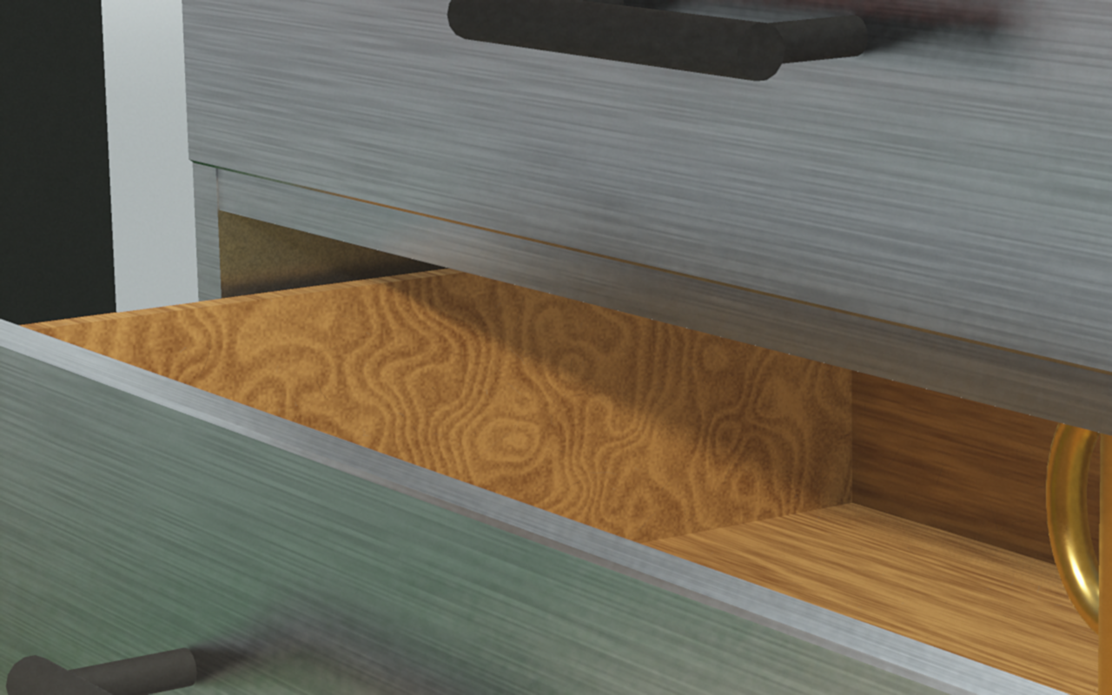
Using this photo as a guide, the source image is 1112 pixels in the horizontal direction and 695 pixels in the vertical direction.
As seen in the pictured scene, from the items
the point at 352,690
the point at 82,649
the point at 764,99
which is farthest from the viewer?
the point at 82,649

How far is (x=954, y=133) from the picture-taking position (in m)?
0.623

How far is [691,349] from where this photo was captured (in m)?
0.977

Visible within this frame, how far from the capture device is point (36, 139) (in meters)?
3.189

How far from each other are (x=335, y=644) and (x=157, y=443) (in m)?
0.075

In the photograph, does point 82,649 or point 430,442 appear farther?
point 430,442

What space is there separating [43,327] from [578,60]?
0.202 meters

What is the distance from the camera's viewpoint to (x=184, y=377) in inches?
34.88

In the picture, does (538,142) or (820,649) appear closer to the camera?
(820,649)

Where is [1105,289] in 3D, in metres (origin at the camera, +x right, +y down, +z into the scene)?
(0.097, -0.010, 0.593)

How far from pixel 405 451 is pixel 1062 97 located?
14.34 inches

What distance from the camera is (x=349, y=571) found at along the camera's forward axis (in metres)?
0.616

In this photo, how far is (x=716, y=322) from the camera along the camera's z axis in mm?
715

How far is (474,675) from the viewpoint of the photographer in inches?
22.92

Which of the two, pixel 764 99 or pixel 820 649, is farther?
pixel 764 99

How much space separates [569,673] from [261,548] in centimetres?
10.7

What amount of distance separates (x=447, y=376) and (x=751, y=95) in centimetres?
27.3

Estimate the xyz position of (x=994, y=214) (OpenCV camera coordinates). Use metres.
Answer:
(0.081, -0.025, 0.616)

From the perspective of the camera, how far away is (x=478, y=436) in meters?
0.940

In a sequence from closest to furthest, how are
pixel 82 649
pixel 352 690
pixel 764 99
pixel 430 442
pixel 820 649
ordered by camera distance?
1. pixel 820 649
2. pixel 352 690
3. pixel 764 99
4. pixel 82 649
5. pixel 430 442

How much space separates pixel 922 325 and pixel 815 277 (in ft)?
0.110

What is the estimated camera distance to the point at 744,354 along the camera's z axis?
988 mm

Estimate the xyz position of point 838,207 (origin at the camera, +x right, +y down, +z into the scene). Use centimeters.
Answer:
(5.5, -2.7, 65.5)
